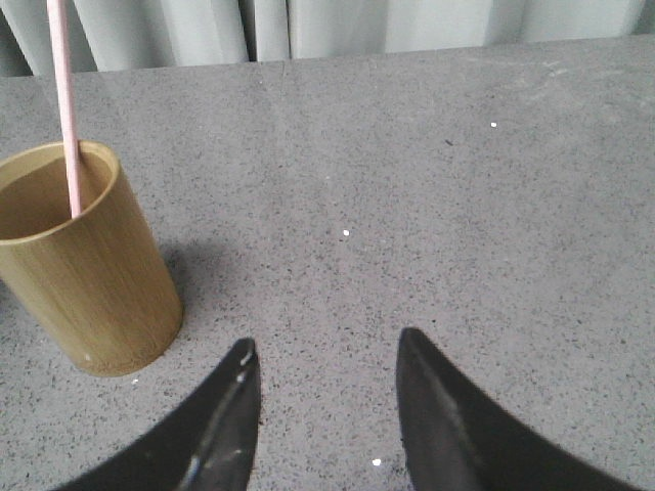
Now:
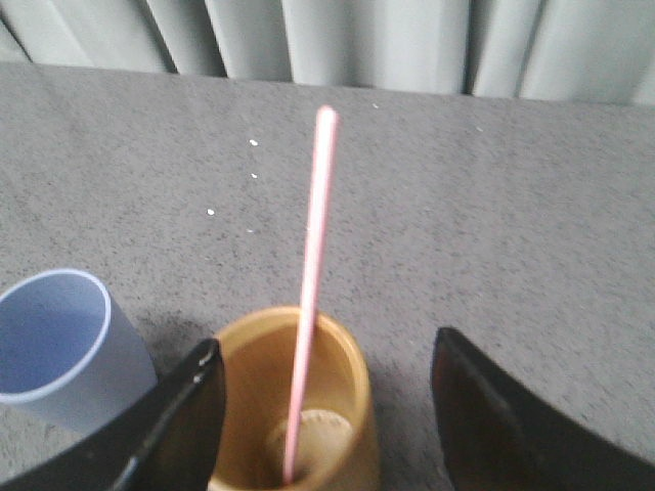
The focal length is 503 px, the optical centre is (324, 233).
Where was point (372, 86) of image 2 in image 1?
[172, 67]
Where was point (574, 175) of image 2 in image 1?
[334, 100]
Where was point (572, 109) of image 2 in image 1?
[332, 61]
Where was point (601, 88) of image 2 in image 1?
[351, 44]
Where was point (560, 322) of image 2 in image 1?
[325, 190]
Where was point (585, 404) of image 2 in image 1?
[344, 234]
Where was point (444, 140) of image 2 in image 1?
[234, 92]
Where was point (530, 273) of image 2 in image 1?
[303, 165]
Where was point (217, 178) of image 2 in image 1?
[26, 147]
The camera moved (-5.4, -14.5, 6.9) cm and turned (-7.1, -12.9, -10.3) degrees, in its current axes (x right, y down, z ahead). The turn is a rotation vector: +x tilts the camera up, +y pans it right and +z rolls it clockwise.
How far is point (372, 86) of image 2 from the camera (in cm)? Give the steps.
Same point in image 1: (172, 67)
Lens distortion: small
With the camera's turn undone = (172, 67) rotated by (7.1, 12.9, 10.3) degrees = (322, -13)
Shift in y = -13 - 86 = -99 px
Pixels from centre = -13 - 233 = -246 px
Depth = (focal length · move down - pixels from centre · move ahead) / shift = (503 · (-14.5) - (-246) · 6.9) / (-99) = (-7293.5 - (-1697.4)) / (-99) = -5596.1 / (-99) = 56.5 cm
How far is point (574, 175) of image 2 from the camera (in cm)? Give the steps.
Same point in image 1: (334, 100)
Lens distortion: small
With the camera's turn undone = (334, 100) rotated by (7.1, 12.9, 10.3) degrees = (484, 39)
Shift in y = 39 - 175 = -136 px
Pixels from centre = 39 - 233 = -194 px
Depth = (focal length · move down - pixels from centre · move ahead) / shift = (503 · (-14.5) - (-194) · 6.9) / (-136) = (-7293.5 - (-1338.6)) / (-136) = -5954.9 / (-136) = 43.8 cm
